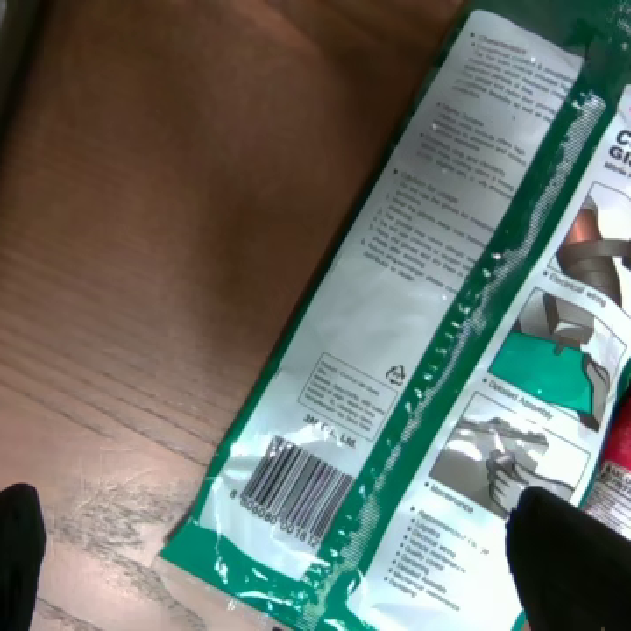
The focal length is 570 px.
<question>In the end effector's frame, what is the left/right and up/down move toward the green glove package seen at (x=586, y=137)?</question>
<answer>12.6 cm right / 3.9 cm up.</answer>
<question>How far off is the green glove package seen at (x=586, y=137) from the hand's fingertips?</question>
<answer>Approximately 20.8 cm.</answer>
